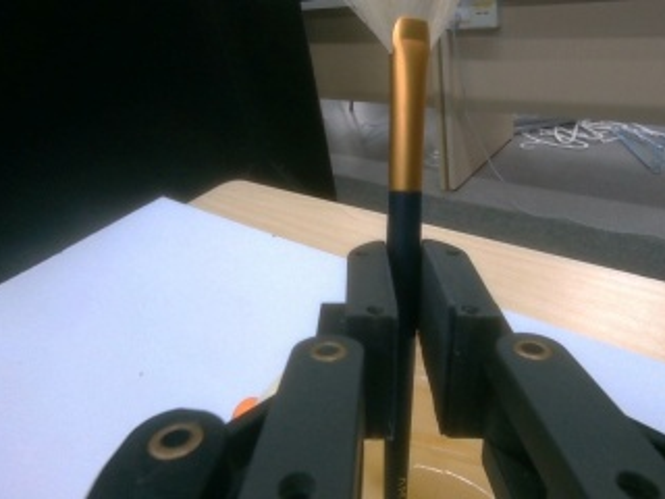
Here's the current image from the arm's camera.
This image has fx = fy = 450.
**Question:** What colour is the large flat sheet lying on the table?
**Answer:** The sheet on the table is white.

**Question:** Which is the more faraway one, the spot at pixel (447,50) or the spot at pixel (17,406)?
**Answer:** spot at pixel (447,50)

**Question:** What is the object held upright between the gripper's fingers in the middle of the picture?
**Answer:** a brush

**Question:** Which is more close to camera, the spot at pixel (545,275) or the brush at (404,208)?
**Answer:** brush at (404,208)

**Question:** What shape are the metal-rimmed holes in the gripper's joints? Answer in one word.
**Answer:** round

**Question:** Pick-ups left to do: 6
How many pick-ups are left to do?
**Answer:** 6 pick-ups

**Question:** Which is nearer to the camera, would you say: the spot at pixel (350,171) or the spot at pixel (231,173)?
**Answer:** spot at pixel (231,173)

